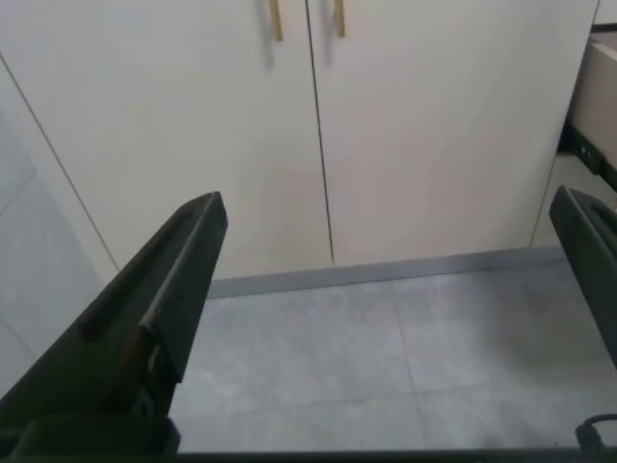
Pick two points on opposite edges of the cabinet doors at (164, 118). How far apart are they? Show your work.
True span: about 38.1 cm
Edges: (42, 131), (314, 104)
Span in the image = sqrt((314 - 42)^2 + (131 - 104)^2) = 273 px
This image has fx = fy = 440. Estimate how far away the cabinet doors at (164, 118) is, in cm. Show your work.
Distance = focal length * true span / span in the image = 440 * 38.1 / 273 = 61.4 cm
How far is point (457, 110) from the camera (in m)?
0.67
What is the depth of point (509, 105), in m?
0.67
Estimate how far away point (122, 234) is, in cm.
74.9
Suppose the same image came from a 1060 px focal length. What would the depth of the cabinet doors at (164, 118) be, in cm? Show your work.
Distance = focal length * true span / span in the image = 1060 * 38.1 / 273 = 147.9 cm
